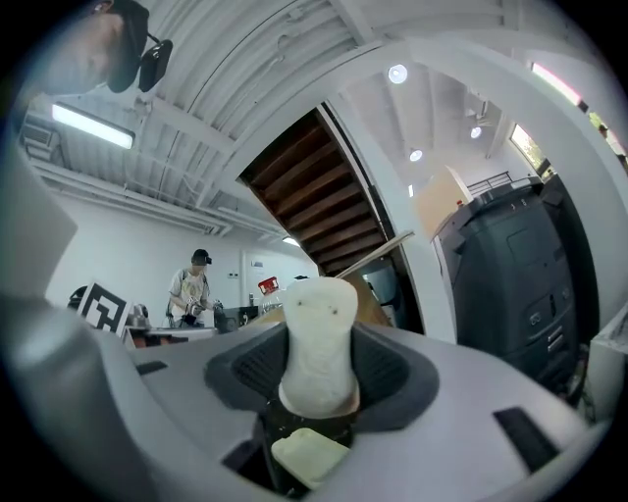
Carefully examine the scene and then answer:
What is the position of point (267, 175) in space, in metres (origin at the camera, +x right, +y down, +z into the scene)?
(-0.646, -0.939, 1.723)

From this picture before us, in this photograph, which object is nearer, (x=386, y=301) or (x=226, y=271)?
(x=386, y=301)

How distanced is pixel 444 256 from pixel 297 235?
6.566ft

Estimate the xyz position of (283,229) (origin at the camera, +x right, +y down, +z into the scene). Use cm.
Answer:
(-71.8, -38.7, 297.5)

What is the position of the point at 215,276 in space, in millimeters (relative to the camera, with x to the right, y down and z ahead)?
(-1789, 490, 2267)

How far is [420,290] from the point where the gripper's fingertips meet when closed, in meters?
0.482

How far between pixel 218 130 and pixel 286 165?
873 mm

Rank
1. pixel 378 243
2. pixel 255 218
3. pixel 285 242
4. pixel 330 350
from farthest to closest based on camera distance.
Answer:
pixel 285 242, pixel 255 218, pixel 378 243, pixel 330 350

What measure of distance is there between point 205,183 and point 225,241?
1.281 meters

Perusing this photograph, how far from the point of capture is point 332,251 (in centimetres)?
240.8

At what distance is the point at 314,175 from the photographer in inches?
66.85

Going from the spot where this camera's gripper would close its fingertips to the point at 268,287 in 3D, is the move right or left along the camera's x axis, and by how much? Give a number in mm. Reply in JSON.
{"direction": "left", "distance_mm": 281}

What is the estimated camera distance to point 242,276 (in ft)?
8.748

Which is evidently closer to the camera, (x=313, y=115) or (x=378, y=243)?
(x=313, y=115)

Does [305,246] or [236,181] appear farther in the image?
[305,246]

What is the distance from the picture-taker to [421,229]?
0.461 metres

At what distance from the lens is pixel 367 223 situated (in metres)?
1.950

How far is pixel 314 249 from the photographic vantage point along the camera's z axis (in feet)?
7.872

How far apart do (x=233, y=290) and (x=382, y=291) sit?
8.095ft

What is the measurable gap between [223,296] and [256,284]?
2.332 feet

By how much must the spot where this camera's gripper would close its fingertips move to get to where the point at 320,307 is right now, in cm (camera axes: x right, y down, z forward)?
(0.9, -1.0, -0.1)

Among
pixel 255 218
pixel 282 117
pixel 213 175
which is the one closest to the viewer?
pixel 282 117

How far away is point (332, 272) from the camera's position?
263.2cm

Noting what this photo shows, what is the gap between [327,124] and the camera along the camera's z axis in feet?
3.988

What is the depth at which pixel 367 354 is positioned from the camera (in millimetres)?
81

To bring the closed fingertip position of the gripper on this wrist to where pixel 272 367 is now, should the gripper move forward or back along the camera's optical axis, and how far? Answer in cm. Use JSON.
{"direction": "back", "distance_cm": 2.7}

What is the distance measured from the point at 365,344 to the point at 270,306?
29.51 inches
